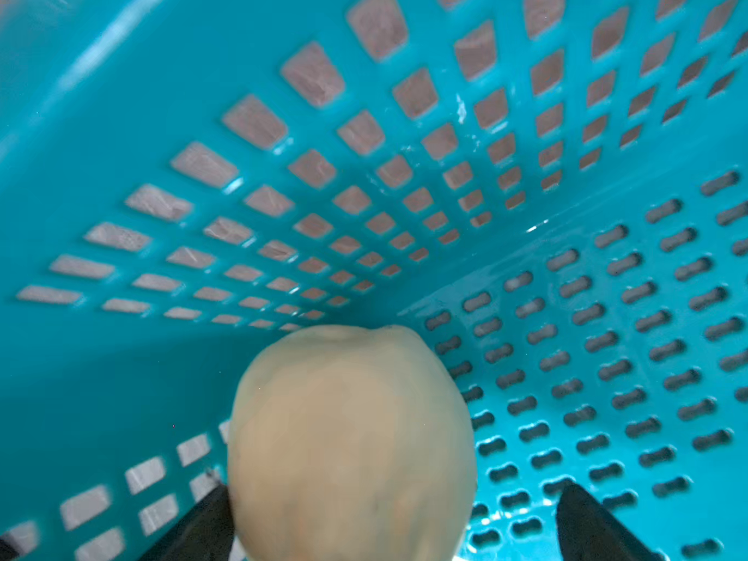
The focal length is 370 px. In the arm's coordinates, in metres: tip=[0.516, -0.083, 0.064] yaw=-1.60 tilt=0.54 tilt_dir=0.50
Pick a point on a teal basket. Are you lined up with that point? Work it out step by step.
Teal basket: pixel (572, 174)
Going straight down, the gripper lands at: (400, 505)
Error right in the image ≈ 0.045 m
Error up in the image ≈ 0.083 m
Image right, in the arm's axes = (cos(yaw), sin(yaw)) = (cos(-1.60), sin(-1.60)) = (-0.029, -1.000)
Image up, in the arm's axes = (-sin(yaw), cos(yaw)) = (1.000, -0.029)
Move = error right * image right + error up * image up = 0.045 * (-0.029, -1.000) + 0.083 * (1.000, -0.029) = (0.082, -0.047) m
Target = tip + move = (0.516, -0.083) + (0.082, -0.047) = (0.598, -0.130) m
Length of the move = sqrt(0.082^2 + (-0.047)^2) = 0.095 m
Lined up (within 0.02 m)? 0.095 >= 0.02, so no
